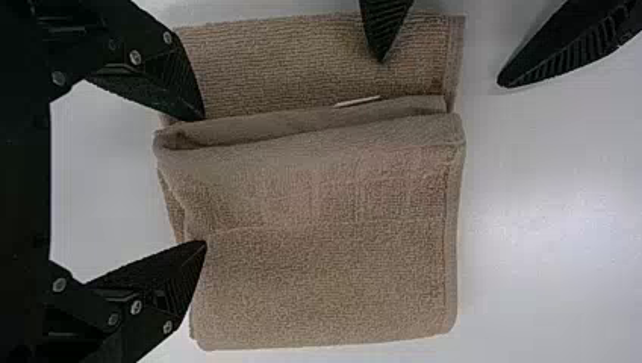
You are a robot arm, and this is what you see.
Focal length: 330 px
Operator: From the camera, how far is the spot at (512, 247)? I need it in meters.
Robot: 0.265m, roughly.
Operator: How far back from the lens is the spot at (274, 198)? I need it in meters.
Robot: Estimated at 0.199m.
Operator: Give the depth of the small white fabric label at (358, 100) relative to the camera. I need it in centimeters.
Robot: Looks like 20.7cm.
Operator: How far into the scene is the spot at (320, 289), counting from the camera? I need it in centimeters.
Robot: The camera is 21.8cm from the spot at (320, 289).
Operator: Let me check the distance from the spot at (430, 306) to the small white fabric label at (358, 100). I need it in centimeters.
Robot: Best guess: 14.3cm.
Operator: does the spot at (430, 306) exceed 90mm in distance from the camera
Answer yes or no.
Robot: yes
